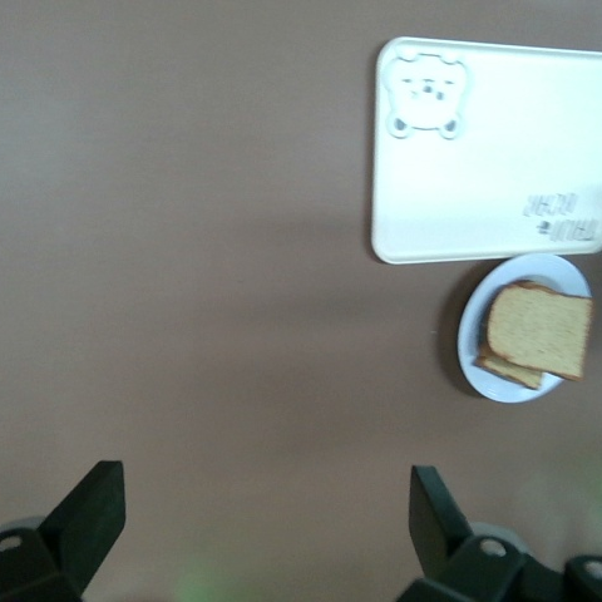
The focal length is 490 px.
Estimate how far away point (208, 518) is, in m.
0.651
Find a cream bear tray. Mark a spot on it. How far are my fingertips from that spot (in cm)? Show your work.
Where the fingertips would meet: at (268, 490), depth: about 16.4 cm
Cream bear tray: at (502, 141), depth: about 63.5 cm
Ahead = object depth - fingertip depth = 63.5 - 16.4 = 47.1 cm
Right of the fingertips: about 27.8 cm
Down from the fingertips: about -27.9 cm
Total distance = sqrt(ahead^2 + right^2 + down^2) = sqrt(47.1^2 + 27.8^2 + (-27.9)^2) = 61.4 cm
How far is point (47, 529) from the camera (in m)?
0.117
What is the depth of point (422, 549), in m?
0.135
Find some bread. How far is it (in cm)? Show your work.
Pixel: (538, 326)
Opposite edges: (490, 314), (585, 340)
Size in pixels = sqrt((585 - 490)^2 + (340 - 314)^2) = 98 px
True size: about 13.6 cm
Depth = focal length * true size / size in pixels = 490 * 13.6 / 98 = 68.0 cm
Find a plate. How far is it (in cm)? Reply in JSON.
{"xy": [549, 270], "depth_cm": 67.2}
